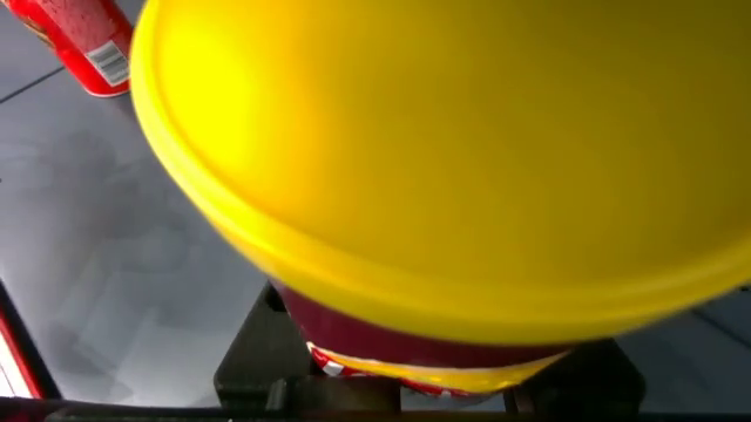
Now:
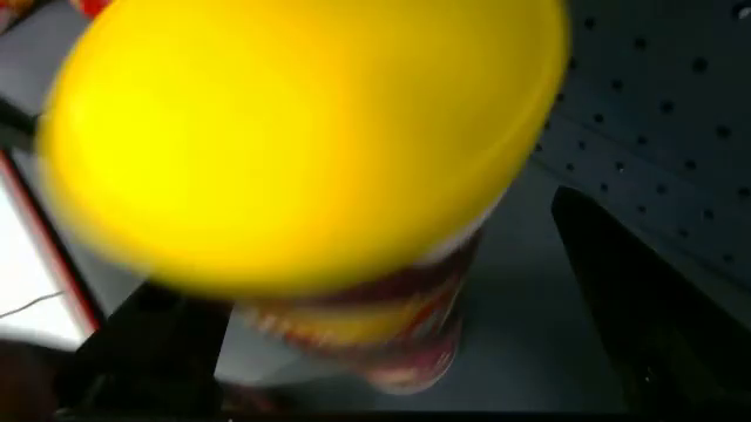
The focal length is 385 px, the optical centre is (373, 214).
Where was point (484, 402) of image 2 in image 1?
out of view
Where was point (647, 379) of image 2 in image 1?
on the gripper
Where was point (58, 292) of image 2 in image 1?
out of view
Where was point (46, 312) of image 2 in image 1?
out of view
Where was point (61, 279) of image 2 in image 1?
out of view
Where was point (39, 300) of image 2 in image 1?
out of view
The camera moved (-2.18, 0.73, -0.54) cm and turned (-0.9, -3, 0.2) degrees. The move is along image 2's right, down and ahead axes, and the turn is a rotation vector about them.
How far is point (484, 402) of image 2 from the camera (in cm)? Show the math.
In image 1: out of view, so can't triangulate
Depth: about 20.1 cm
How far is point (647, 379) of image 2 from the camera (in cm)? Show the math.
In image 1: it moves with the camera, so can't triangulate
Depth: about 7.9 cm
